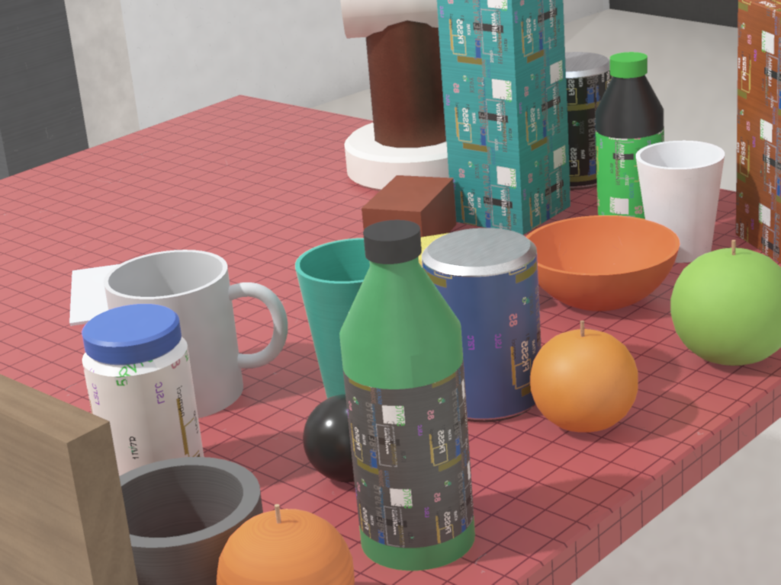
(1) What distance separates the bowl from the camera?
(A) 119cm
(B) 75cm
Solution: A
(2) Edge to edge, how wide is the cup at pixel column 682, row 191?
(A) 19cm
(B) 34cm
(C) 6cm
(D) 10cm
Solution: C
(3) Could you tell me the width of the jar?
(A) 3cm
(B) 6cm
Solution: B
(4) Before I pick it up, is the bottle at pixel column 406, row 409 wider than 4cm?
(A) No
(B) Yes
Solution: B
